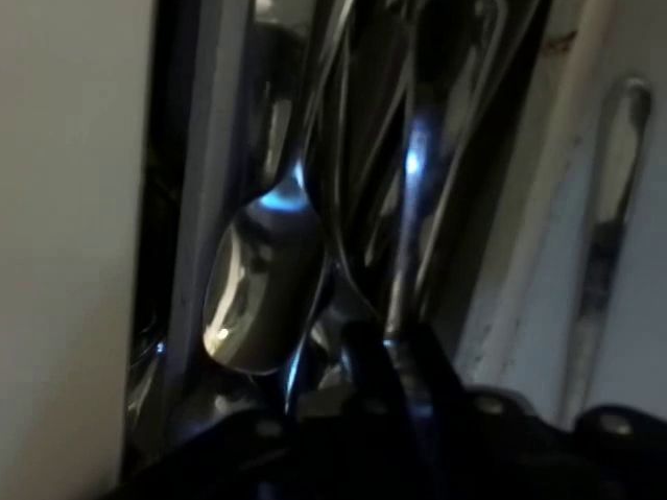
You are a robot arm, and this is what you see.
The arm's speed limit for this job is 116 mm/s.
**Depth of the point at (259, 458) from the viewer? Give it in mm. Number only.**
110

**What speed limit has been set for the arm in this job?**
The arm's speed limit is 116 mm/s.

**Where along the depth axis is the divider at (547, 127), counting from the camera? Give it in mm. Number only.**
173

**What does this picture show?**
A dim, blurry view into a drawer holding shiny utensils, with dark gripper parts along the bottom edge.

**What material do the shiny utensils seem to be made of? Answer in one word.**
Metal

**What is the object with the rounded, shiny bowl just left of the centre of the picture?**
A spoon

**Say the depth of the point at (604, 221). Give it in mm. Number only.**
188

